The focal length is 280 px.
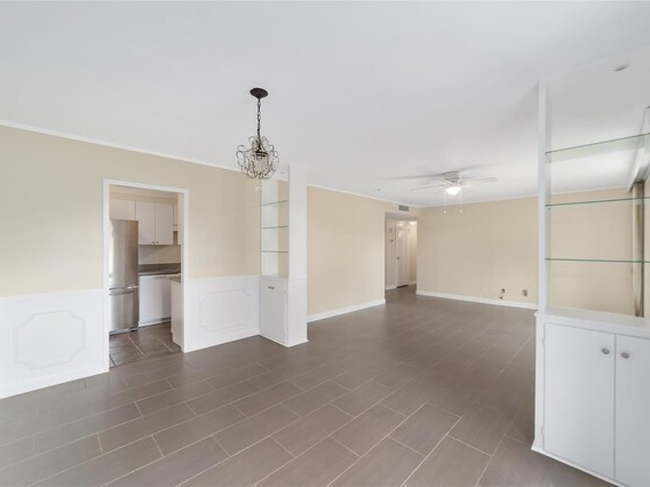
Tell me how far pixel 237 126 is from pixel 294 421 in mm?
2666

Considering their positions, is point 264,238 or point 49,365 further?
point 264,238

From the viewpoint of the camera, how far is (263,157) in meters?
2.27

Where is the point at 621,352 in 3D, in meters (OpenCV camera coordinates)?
(1.73, 0.63, 1.58)

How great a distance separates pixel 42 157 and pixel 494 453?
4.70 meters

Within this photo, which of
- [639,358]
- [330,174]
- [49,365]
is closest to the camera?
[639,358]

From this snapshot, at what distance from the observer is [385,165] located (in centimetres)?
397

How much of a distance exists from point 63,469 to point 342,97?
3128 millimetres

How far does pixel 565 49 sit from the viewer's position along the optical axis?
61.8 inches

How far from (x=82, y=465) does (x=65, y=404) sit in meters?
1.05

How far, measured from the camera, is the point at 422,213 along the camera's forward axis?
7.94 meters

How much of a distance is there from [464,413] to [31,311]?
13.6 ft

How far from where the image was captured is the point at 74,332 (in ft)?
10.1

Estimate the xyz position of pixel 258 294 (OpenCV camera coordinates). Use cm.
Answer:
(-105, 81, 452)

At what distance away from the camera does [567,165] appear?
91.1 inches

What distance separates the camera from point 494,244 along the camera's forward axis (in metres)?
6.63

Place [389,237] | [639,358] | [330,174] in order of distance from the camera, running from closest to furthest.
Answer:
[639,358], [330,174], [389,237]

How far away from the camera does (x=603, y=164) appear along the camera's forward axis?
3.36 metres

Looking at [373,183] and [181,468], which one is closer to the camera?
[181,468]

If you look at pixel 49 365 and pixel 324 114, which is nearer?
pixel 324 114

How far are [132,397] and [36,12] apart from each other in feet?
9.46

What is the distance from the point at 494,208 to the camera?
664cm

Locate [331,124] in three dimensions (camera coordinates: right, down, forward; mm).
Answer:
(66, -1123, 2641)
